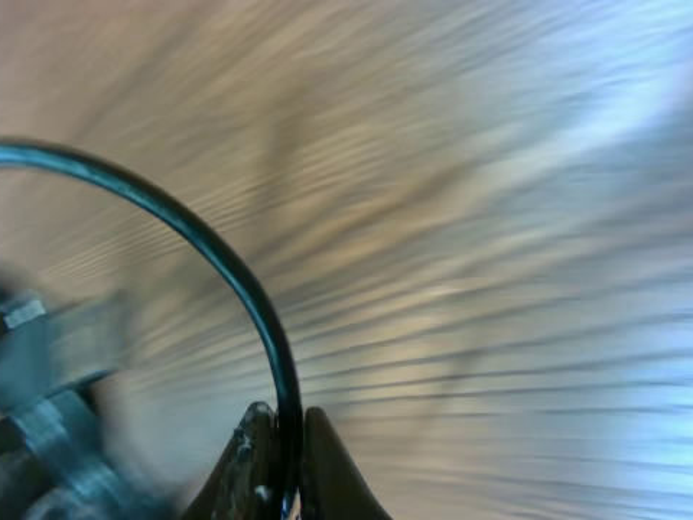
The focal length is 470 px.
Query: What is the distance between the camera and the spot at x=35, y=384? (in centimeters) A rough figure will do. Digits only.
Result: 16
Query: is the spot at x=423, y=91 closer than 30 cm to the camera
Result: Yes.
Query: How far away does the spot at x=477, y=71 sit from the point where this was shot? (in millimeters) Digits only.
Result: 130
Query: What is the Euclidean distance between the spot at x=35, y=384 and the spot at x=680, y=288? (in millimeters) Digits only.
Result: 203
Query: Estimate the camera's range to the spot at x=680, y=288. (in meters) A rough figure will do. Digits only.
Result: 0.12
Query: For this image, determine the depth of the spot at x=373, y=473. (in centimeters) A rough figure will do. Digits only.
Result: 20
